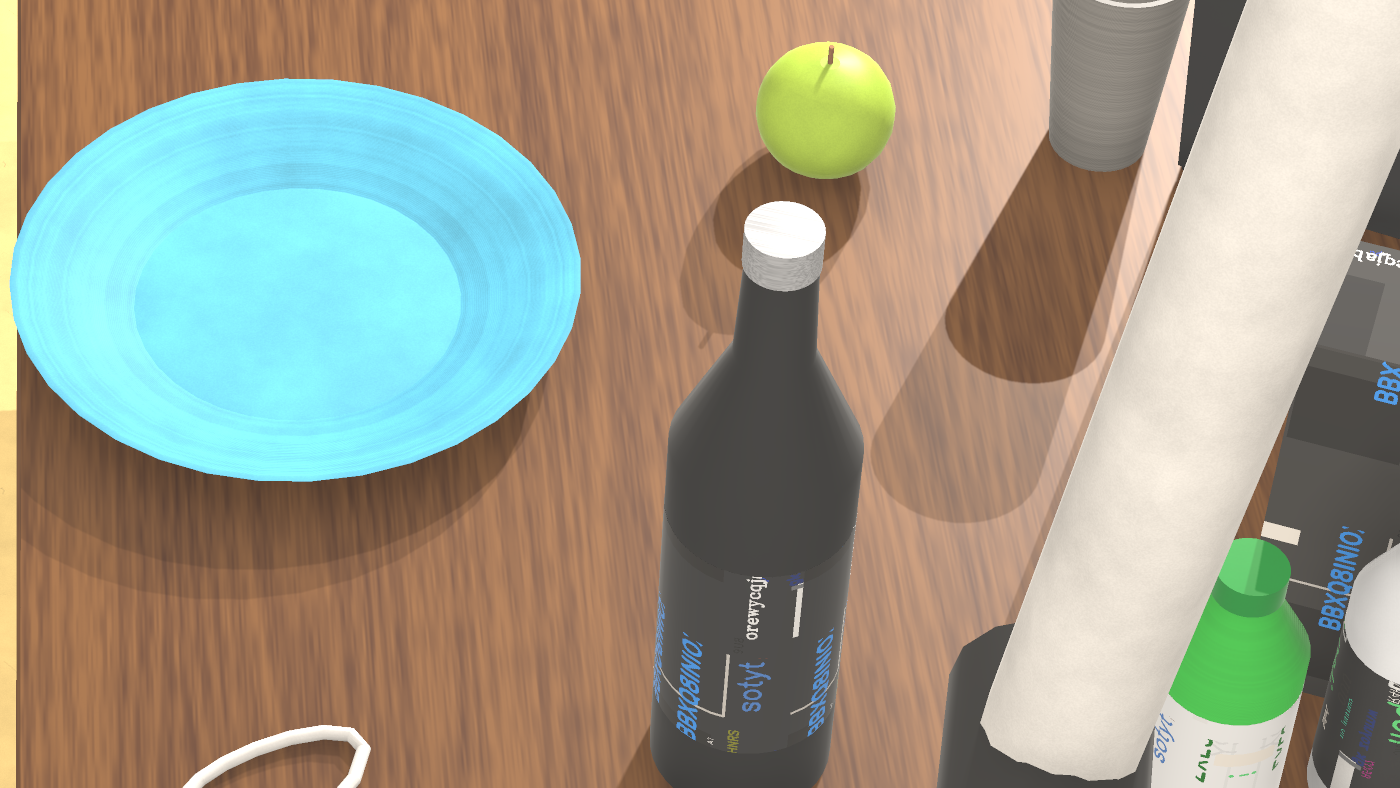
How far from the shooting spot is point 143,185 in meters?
1.905

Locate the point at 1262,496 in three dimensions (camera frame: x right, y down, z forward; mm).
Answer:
(252, 46, 1821)

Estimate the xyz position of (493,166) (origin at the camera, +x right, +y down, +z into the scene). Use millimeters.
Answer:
(-97, -107, 1914)

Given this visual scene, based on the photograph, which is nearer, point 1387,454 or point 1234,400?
point 1234,400

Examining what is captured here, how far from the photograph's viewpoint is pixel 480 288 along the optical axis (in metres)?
1.877

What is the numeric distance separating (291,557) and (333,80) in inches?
11.09

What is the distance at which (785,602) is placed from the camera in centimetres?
158.9

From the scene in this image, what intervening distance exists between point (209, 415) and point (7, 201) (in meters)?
1.347

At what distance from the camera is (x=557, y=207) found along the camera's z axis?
1891mm

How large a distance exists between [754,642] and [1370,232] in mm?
482

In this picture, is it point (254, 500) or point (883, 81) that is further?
point (883, 81)

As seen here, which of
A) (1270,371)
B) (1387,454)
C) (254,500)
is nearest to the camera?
(1270,371)

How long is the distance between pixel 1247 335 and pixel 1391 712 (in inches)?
15.15

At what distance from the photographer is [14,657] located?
2.810m

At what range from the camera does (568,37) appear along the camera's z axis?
6.590 feet

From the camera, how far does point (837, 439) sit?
5.094 ft

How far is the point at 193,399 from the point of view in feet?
5.982

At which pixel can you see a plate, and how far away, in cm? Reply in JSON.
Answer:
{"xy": [295, 280], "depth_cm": 187.9}
